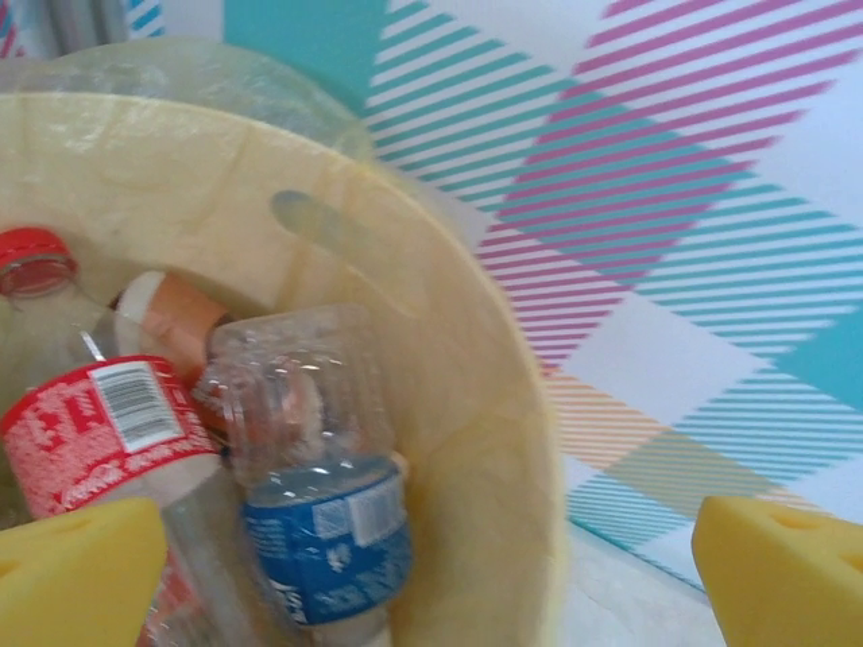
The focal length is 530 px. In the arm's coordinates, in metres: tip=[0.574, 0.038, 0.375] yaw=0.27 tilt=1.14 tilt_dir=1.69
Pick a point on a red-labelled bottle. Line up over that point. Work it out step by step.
Red-labelled bottle: at (101, 425)
Spot straight below the gripper: (312, 636)
Error right in the picture ≈ -0.085 m
Error up in the picture ≈ 0.054 m
Picture right, in the arm's axes = (cos(yaw), sin(yaw)) = (cos(0.27), sin(0.27)) = (0.964, 0.267)
Picture up, in the arm's axes = (-sin(yaw), cos(yaw)) = (-0.267, 0.964)
Move = error right × picture right + error up × picture up = -0.085 × (0.964, 0.267) + 0.054 × (-0.267, 0.964) = (-0.096, 0.029) m
New position = tip + move = (0.574, 0.038) + (-0.096, 0.029) = (0.478, 0.067) m
Length of the move = √((-0.096)² + 0.029²) = 0.100 m
Lined up before moving (within 0.02 m)? 0.100 ≥ 0.02, so no
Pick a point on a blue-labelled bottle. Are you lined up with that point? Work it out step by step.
Blue-labelled bottle: at (317, 500)
Spot straight below the gripper: (312, 636)
Error right in the picture ≈ -0.007 m
Error up in the picture ≈ 0.041 m
Picture right, in the arm's axes = (cos(yaw), sin(yaw)) = (cos(0.27), sin(0.27)) = (0.964, 0.267)
Picture up, in the arm's axes = (-sin(yaw), cos(yaw)) = (-0.267, 0.964)
Move = error right × picture right + error up × picture up = -0.007 × (0.964, 0.267) + 0.041 × (-0.267, 0.964) = (-0.018, 0.038) m
New position = tip + move = (0.574, 0.038) + (-0.018, 0.038) = (0.556, 0.076) m
Length of the move = √((-0.018)² + 0.038²) = 0.042 m
Lined up (within 0.02 m)? 0.042 ≥ 0.02, so no
